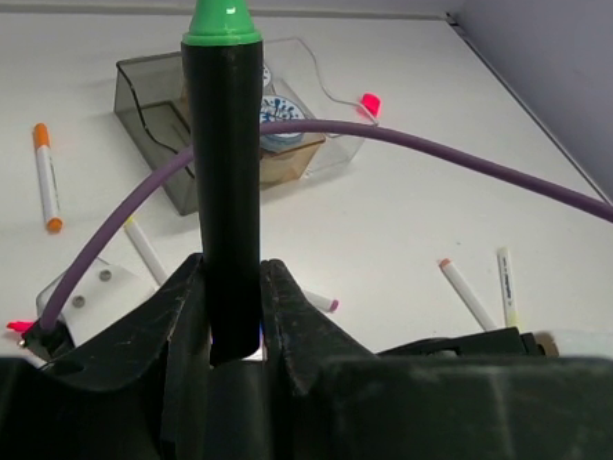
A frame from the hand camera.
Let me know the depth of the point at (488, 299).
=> approximately 23.7 inches
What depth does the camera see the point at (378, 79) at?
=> approximately 30.7 inches
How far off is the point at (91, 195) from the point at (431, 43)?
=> approximately 25.2 inches
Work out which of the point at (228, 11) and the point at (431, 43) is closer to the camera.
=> the point at (228, 11)
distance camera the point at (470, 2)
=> approximately 39.4 inches
